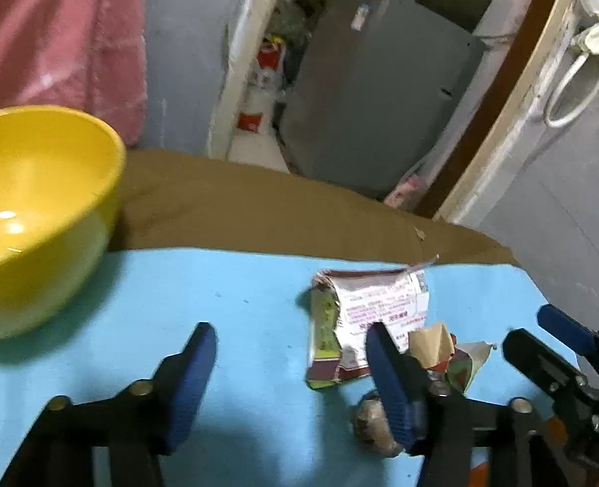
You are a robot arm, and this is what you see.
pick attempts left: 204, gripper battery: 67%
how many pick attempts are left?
there are 204 pick attempts left.
Distance of the spot at (256,338) relative to the light blue cloth at (237,293)?
around 1.0 inches
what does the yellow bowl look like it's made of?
it looks like it's made of smooth, shiny plastic.
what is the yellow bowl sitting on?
the light blue table surface
Between the spot at (276,149) and the light blue cloth at (237,293), which is at greater depth?
the spot at (276,149)
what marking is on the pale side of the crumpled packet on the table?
it has lines of small printed text on it.
